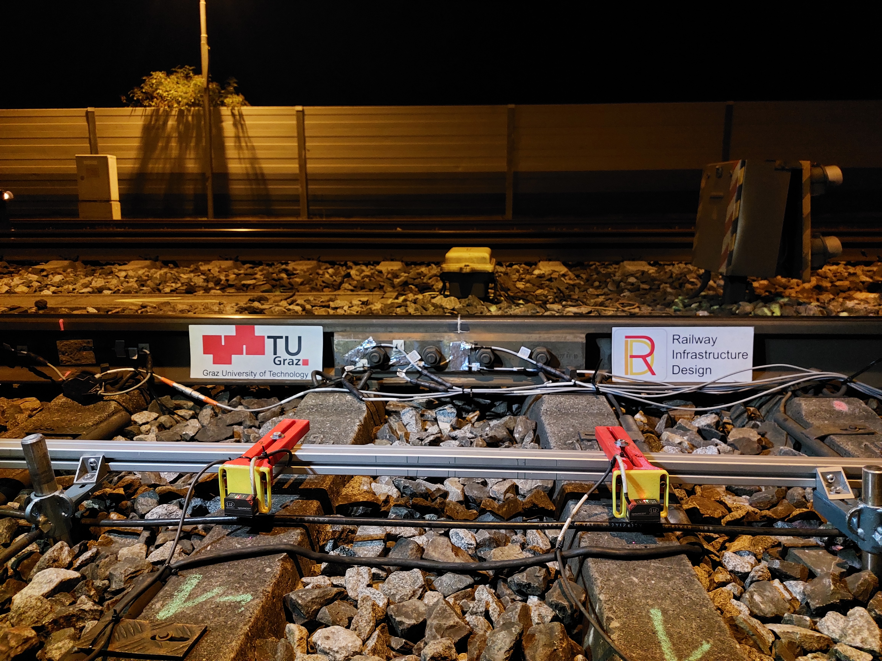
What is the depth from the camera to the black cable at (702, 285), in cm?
305.0
